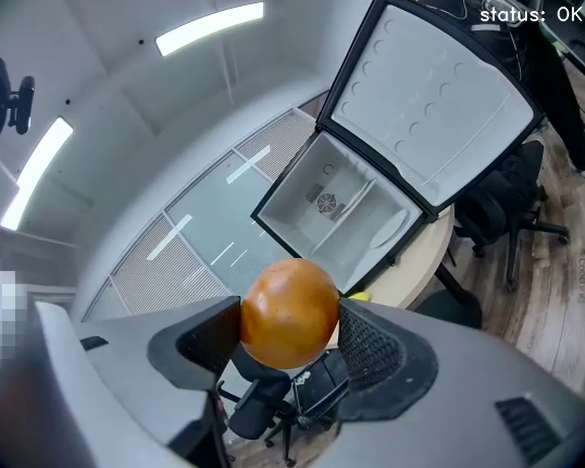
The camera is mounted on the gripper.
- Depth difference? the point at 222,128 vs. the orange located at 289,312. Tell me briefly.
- Estimated 1.79 metres.
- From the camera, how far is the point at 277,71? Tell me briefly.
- That's 2.18 metres.
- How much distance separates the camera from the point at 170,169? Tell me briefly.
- Approximately 1.69 metres.
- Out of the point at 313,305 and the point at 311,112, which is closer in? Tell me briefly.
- The point at 313,305, by the look of it.
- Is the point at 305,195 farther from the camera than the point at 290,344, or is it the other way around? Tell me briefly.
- The point at 305,195 is further.
